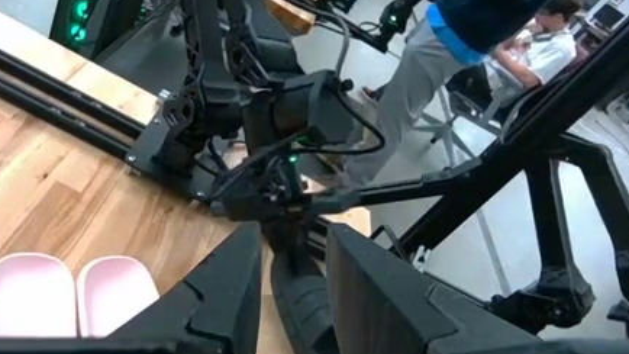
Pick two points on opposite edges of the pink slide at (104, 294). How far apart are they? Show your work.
Physical size: about 7.5 cm
Endpoints: (78, 313), (143, 267)
Size in the image = sqrt((143 - 78)^2 + (313 - 267)^2) = 80 px
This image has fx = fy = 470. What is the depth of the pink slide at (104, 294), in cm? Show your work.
Distance = focal length * physical size / size in the image = 470 * 7.5 / 80 = 44.1 cm
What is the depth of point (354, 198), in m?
0.543
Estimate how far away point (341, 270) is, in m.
0.096
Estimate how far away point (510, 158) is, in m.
0.574
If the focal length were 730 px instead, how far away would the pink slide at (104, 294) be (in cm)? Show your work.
Distance = focal length * physical size / size in the image = 730 * 7.5 / 80 = 68.4 cm
